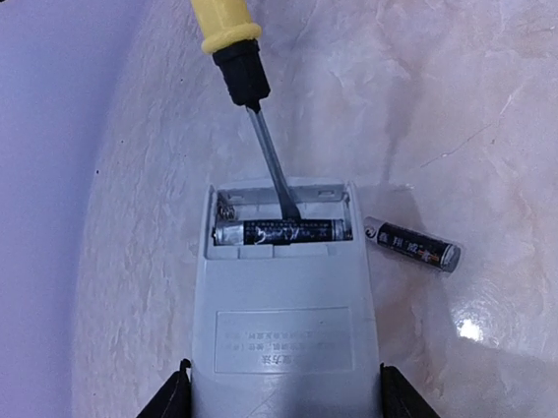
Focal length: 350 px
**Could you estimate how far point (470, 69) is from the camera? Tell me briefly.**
Around 12.5 centimetres.

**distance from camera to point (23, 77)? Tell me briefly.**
Somewhere near 43.6 centimetres.

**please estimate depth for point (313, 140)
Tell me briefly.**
Around 18.1 centimetres.

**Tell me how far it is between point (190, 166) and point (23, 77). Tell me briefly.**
roughly 43.1 centimetres

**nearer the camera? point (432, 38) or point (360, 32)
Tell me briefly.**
Should be point (432, 38).

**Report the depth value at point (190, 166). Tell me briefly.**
The depth is 26.9 centimetres.

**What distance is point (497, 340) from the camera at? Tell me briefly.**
Point (497, 340) sits about 9.9 centimetres away.

